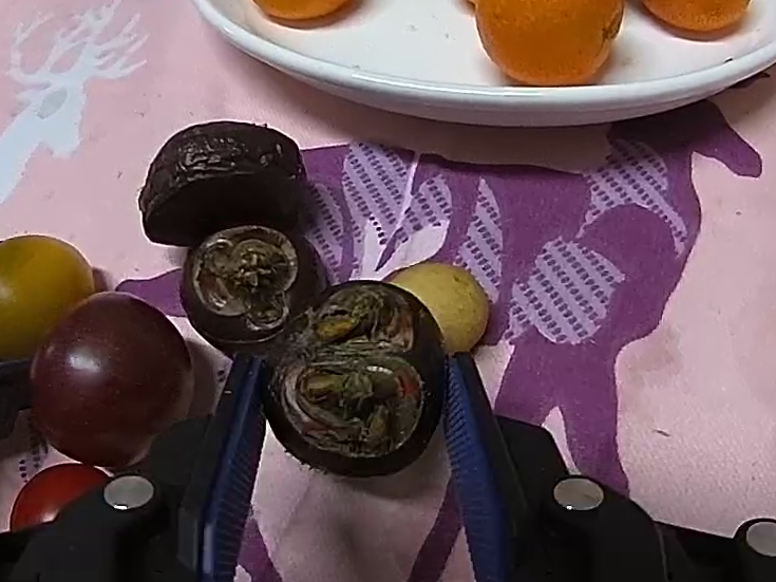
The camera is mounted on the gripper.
the wrinkled dark fruit located at (360, 367) width estimate:
31 millimetres
further back: the plate located at (407, 52) or the dark brown round fruit located at (114, 372):
the plate
